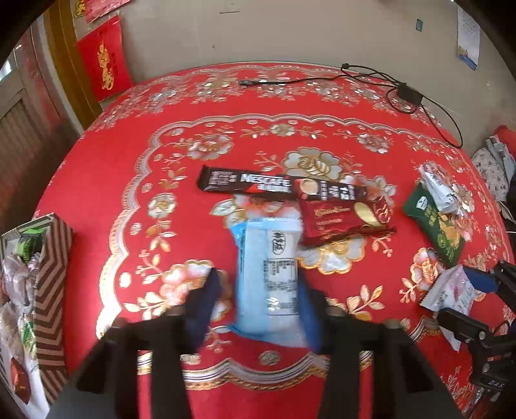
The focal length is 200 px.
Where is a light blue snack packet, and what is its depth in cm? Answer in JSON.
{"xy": [267, 307], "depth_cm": 10.3}
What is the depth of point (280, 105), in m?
0.24
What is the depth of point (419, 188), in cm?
15.1
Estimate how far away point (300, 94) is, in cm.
26.7
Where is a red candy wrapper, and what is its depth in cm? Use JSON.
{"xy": [328, 221], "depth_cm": 13.5}
